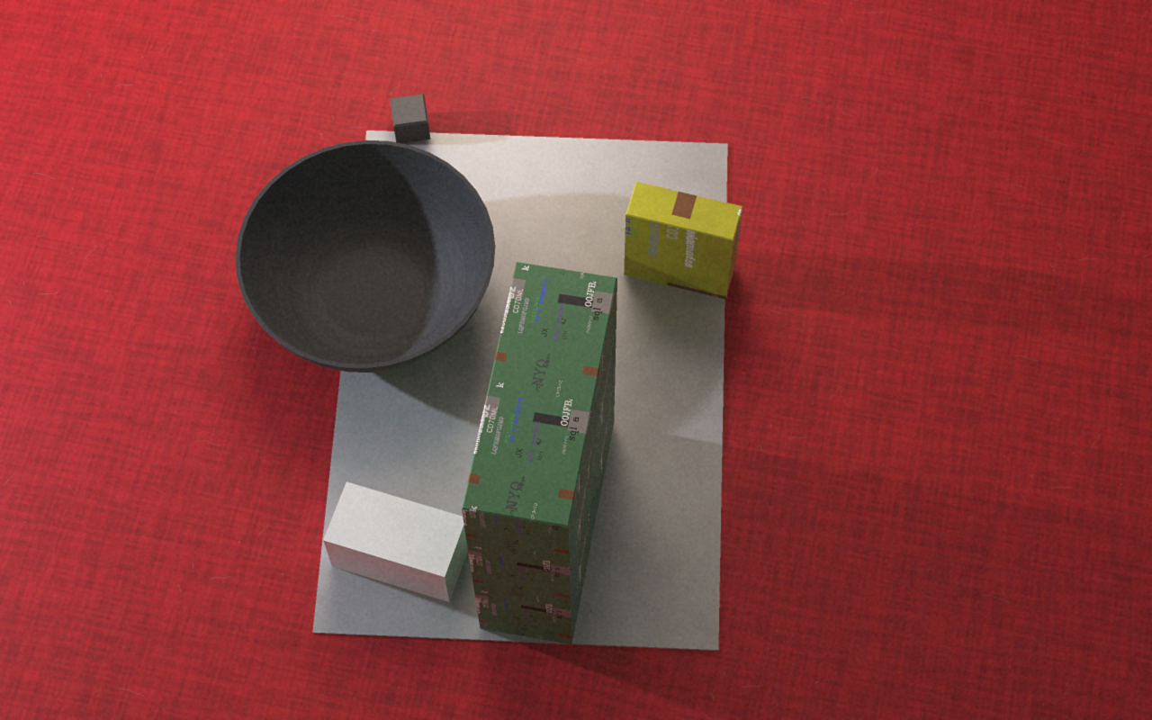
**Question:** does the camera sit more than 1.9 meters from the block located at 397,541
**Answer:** no

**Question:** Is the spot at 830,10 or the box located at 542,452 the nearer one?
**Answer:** the box located at 542,452

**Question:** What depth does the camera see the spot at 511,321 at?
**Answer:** 1.21 meters

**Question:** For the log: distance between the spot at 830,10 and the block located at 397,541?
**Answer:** 0.55 meters

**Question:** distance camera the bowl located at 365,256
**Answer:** 1.47 meters

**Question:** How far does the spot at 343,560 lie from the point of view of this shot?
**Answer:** 1.35 meters

